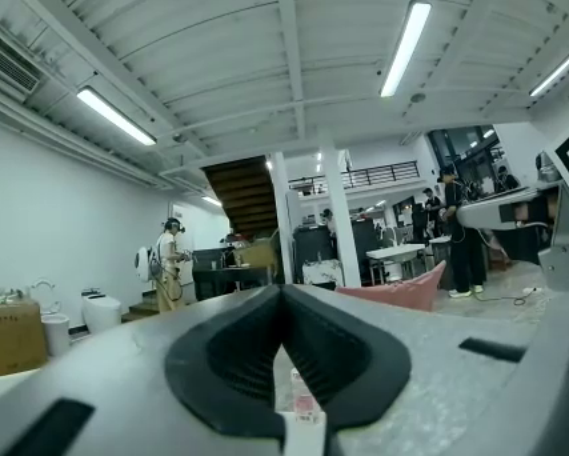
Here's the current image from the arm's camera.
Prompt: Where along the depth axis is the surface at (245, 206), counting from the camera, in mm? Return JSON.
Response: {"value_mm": 4683}

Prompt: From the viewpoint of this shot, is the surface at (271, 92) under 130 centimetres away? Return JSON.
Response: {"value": false}

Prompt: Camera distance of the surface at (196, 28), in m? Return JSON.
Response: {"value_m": 1.116}

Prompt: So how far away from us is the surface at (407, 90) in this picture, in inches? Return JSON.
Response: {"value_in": 86.4}

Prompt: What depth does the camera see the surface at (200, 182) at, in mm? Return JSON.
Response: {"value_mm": 4601}

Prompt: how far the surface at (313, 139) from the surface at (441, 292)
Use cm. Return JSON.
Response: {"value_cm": 323.9}

